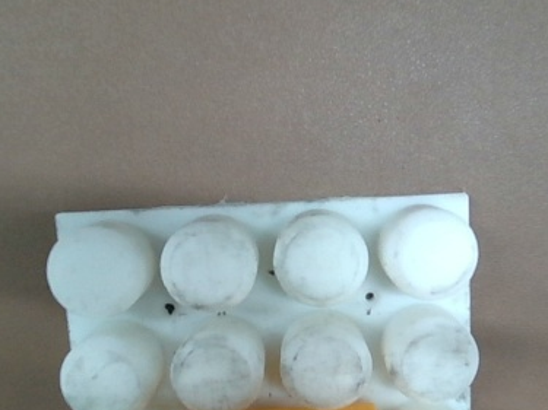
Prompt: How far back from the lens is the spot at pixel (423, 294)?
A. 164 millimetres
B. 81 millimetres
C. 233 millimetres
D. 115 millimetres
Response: A

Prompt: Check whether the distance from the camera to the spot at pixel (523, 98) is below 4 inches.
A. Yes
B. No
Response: B

